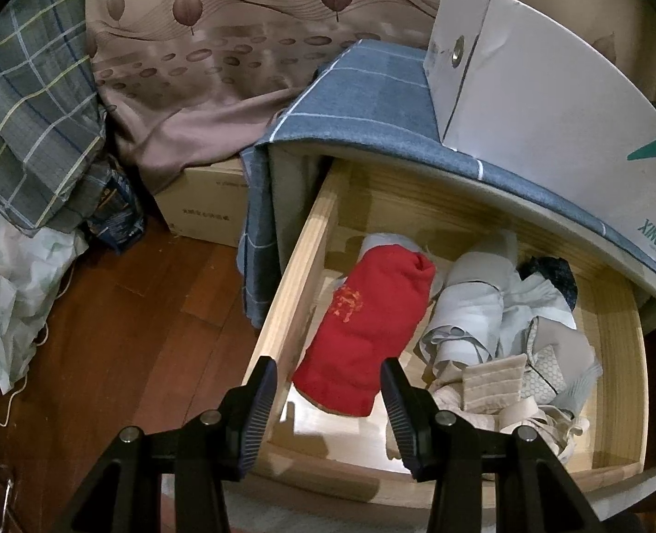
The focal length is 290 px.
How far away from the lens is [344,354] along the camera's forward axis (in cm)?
17.6

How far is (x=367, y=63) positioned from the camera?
24.9 centimetres

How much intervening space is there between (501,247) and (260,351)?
228 mm

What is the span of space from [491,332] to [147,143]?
2.160 feet

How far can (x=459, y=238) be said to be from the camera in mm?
297

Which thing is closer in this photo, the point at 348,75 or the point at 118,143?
the point at 348,75

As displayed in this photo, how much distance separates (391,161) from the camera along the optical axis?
0.504ft

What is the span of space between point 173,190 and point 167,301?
0.793 ft

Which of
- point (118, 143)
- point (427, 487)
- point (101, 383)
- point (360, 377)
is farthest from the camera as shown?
point (118, 143)

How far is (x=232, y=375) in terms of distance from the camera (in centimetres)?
48.6

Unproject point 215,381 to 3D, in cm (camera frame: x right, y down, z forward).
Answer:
(-21.4, 21.5, 47.7)

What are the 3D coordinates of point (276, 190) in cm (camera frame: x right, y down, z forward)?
(-3.7, -5.5, 19.9)

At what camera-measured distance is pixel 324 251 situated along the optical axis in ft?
0.756

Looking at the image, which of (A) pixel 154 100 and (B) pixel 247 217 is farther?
(A) pixel 154 100

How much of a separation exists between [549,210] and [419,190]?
0.163 metres

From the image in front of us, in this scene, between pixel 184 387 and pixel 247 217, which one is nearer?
pixel 247 217

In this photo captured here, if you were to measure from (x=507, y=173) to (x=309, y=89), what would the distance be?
158 millimetres

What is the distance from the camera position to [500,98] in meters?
0.118

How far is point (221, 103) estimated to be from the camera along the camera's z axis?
48.7cm

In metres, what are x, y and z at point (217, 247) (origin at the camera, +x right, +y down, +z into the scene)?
(-0.264, -0.048, 0.645)

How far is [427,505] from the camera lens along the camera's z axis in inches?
4.08

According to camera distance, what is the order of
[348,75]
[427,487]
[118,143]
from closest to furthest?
1. [427,487]
2. [348,75]
3. [118,143]

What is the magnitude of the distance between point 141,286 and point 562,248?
0.805 meters
